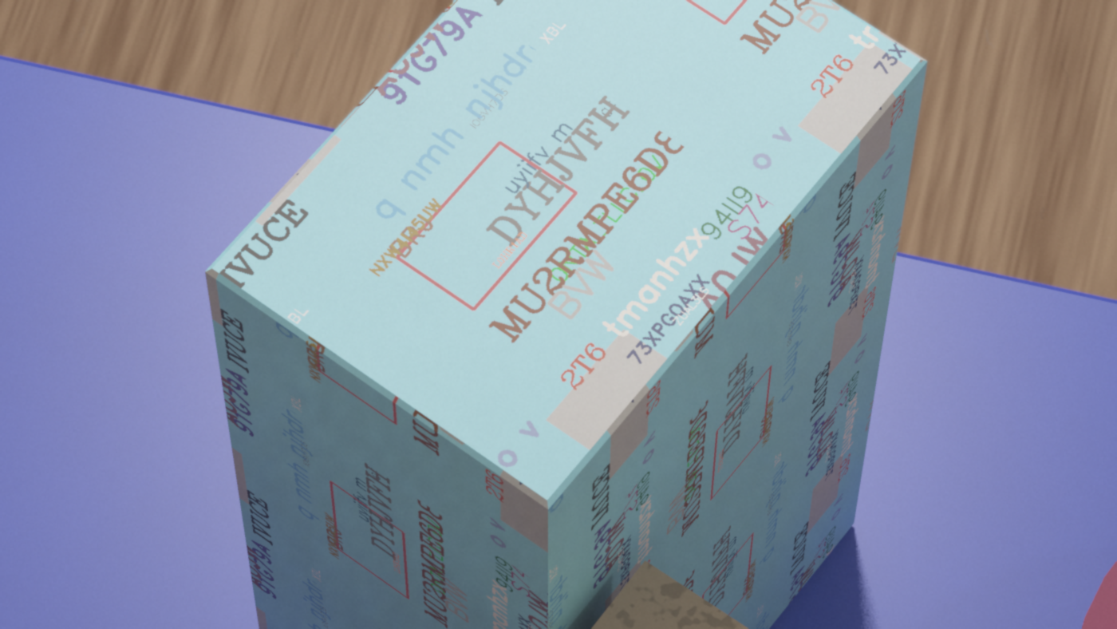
In this picture, how far from the camera is point (757,72)? Round it. Say it as you would aloud. sixty-two centimetres
Compute the depth difference, point (129,172) minus point (664,489). Round it. Say it as you would aloud. seventeen centimetres
Taking depth into account, what's the distance between point (826,396) and point (736,556)? Round it. Say it as you would aloud. three centimetres
distance point (455,253) and point (129,172)
Round it. Say it as you would aloud. twenty-one centimetres
Estimate the real-world distance between point (757,72) and point (285,190). Round it. Say it as you would aloud. seven centimetres
